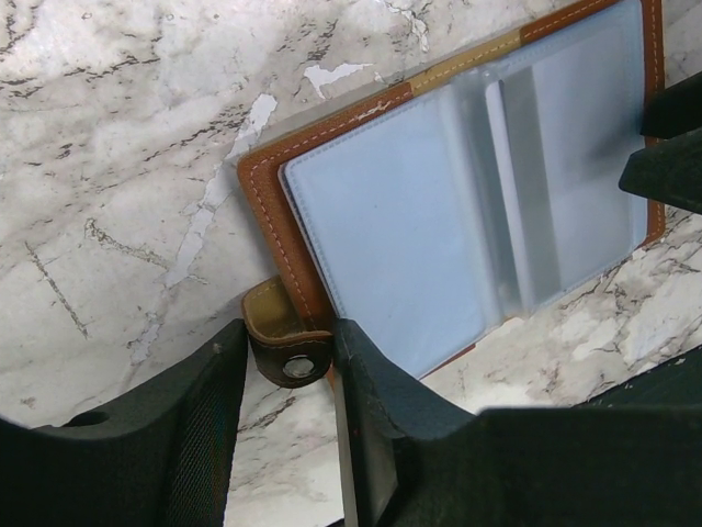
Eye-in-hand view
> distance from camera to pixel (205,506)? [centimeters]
Depth: 8.5 centimeters.
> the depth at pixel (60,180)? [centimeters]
About 11.9 centimeters.
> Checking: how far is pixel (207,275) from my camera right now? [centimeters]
It's roughly 14.4 centimeters from the lens.
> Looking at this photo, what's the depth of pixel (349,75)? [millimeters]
Somewhere near 141 millimeters.
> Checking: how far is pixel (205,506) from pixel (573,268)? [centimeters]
My estimate is 16.1 centimeters.
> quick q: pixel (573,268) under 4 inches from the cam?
no
